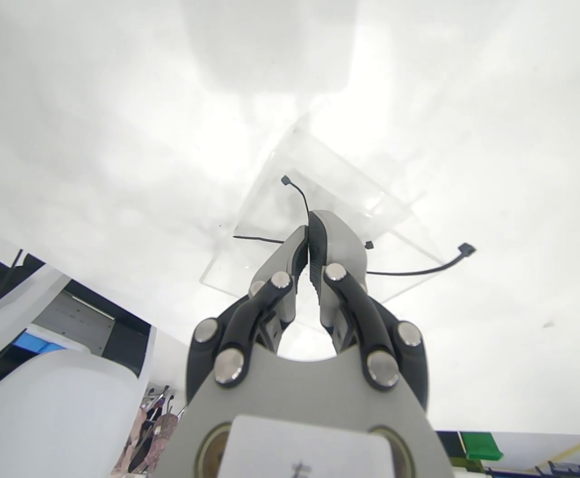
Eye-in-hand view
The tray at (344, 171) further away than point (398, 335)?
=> yes
